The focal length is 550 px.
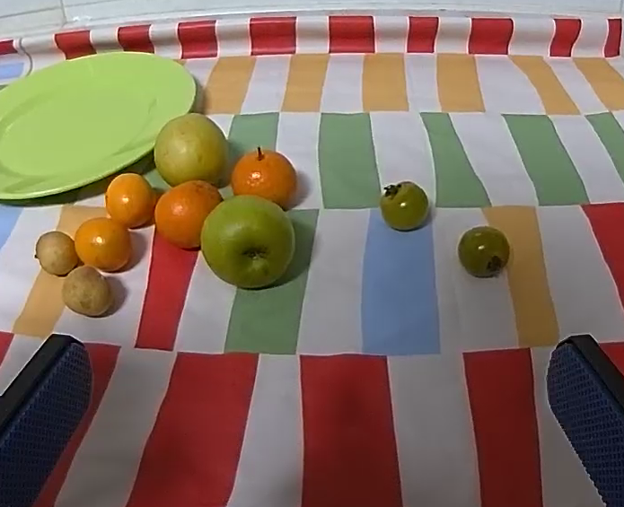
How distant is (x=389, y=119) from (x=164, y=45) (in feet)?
0.805

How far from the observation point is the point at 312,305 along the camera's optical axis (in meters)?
0.291

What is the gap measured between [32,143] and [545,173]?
402mm

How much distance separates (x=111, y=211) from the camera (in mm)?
330

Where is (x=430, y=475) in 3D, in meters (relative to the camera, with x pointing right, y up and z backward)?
(0.050, -0.096, -0.220)

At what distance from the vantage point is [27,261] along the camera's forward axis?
319mm

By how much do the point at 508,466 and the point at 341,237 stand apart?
16.4 centimetres

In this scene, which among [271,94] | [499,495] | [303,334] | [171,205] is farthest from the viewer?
[271,94]

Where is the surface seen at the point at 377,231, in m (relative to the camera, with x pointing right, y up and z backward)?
(0.039, 0.013, -0.328)

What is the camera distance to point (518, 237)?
31.8 cm

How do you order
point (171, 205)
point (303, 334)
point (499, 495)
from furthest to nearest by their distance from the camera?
1. point (171, 205)
2. point (303, 334)
3. point (499, 495)

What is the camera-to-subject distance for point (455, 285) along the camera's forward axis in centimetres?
29.5

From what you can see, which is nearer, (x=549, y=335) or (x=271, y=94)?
(x=549, y=335)

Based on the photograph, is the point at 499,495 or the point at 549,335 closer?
the point at 499,495

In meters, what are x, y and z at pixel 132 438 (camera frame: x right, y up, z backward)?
(-0.082, -0.088, -0.238)

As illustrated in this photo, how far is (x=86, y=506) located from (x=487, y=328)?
0.211 metres

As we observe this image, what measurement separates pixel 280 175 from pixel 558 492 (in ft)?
0.760

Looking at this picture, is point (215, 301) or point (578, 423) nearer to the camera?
point (578, 423)

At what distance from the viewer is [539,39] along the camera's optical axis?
47.6cm

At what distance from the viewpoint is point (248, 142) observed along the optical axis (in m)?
0.402

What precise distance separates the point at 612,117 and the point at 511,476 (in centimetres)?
32.5

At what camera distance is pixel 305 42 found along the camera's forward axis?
1.629ft

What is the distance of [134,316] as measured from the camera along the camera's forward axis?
29.0cm
